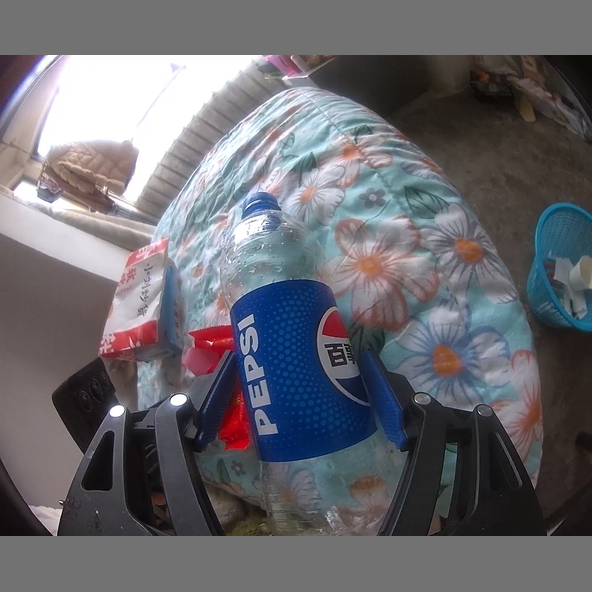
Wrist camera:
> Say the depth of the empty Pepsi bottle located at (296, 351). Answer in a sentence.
From the look of it, the empty Pepsi bottle located at (296, 351) is 0.089 m from the camera.
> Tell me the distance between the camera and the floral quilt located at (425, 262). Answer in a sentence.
The picture puts the floral quilt located at (425, 262) at a depth of 0.109 m.
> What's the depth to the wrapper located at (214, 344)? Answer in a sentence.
Seen from the camera, the wrapper located at (214, 344) lies at a depth of 0.171 m.
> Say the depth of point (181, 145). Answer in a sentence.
The scene depth at point (181, 145) is 1.574 m.
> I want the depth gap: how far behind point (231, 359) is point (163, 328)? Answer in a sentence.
Relative to point (231, 359), point (163, 328) is further back by 0.125 m.
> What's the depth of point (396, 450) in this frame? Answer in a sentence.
The distance between the camera and point (396, 450) comes out to 0.097 m.
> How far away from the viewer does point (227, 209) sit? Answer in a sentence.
The distance from the camera to point (227, 209) is 0.270 m.
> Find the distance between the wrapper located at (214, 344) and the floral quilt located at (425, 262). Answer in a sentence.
A string stretched from the wrapper located at (214, 344) to the floral quilt located at (425, 262) would measure 0.160 m.
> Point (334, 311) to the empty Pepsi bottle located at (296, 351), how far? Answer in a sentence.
A string stretched from point (334, 311) to the empty Pepsi bottle located at (296, 351) would measure 0.029 m.
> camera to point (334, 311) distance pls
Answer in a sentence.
Relative to the camera, point (334, 311) sits at a depth of 0.106 m.
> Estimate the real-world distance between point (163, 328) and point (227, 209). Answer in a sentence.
A string stretched from point (163, 328) to point (227, 209) would measure 0.169 m.
